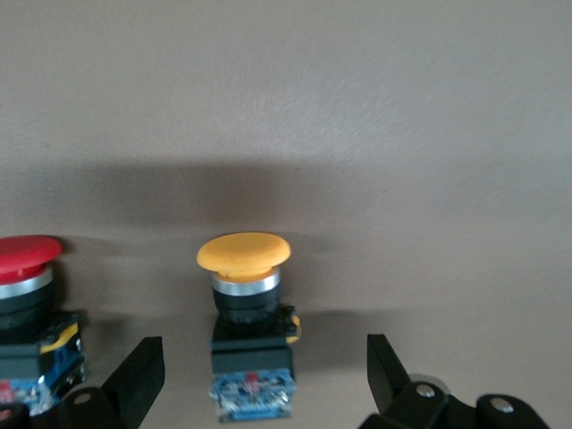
The camera is separated from point (527, 408) by 9.4 cm.
Going straight from point (439, 91) to point (527, 408) covers 12.8 cm.
In the real scene, point (363, 138) and point (325, 298) are separated by 8.0 cm, point to point.
From the viewpoint of this photo, point (252, 98) is 15.6 cm away.
Along the camera's viewing axis, point (325, 298) is 17.4 cm out.
Point (519, 57) sits 15.8 cm from the camera.
